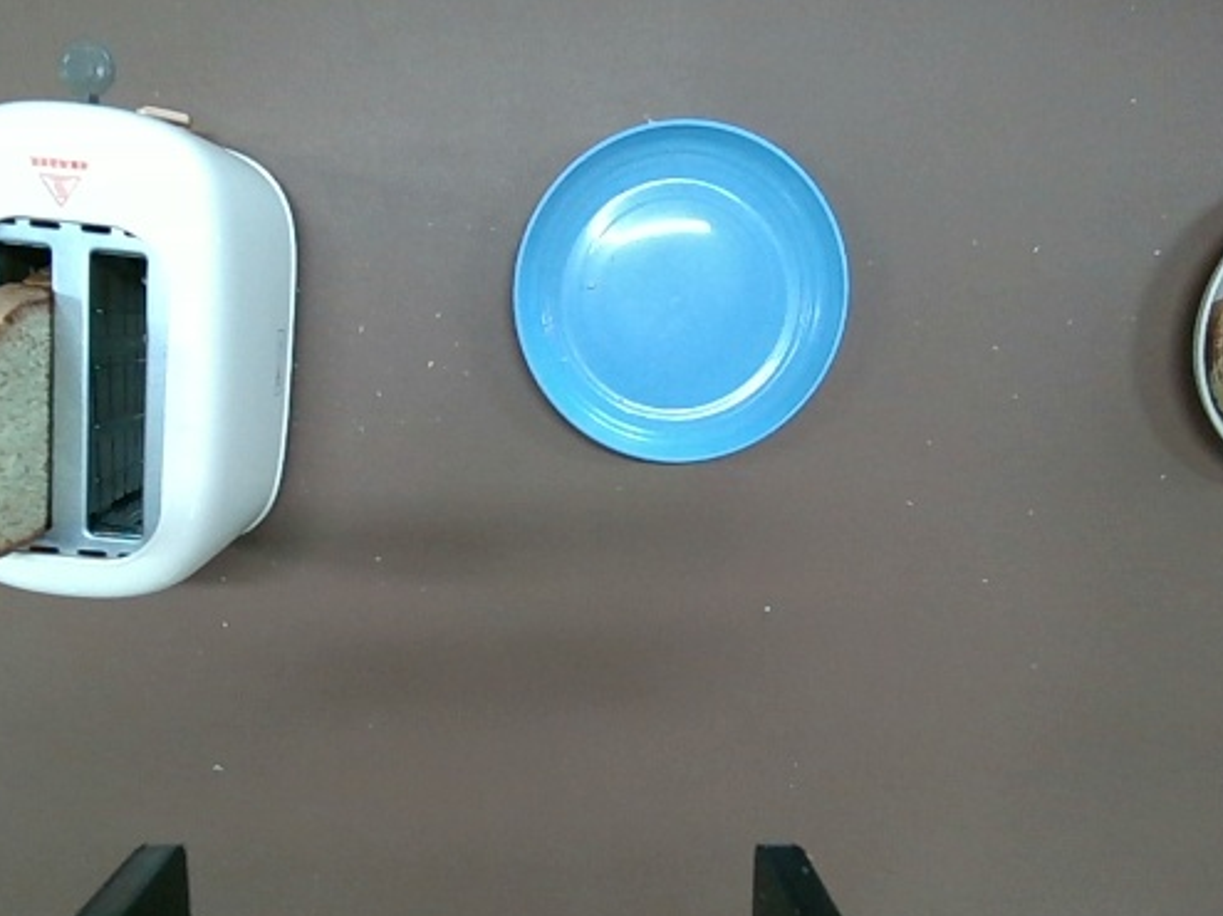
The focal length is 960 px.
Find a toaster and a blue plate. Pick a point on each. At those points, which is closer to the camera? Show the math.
Toaster: pixel (162, 233), depth ≈ 41.6 cm
Blue plate: pixel (684, 256), depth ≈ 57.8 cm
Compare the depths: 41.6 < 57.8
Closer to the camera: toaster
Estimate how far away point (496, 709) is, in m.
0.643
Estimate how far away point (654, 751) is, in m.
0.655
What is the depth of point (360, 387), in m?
0.594
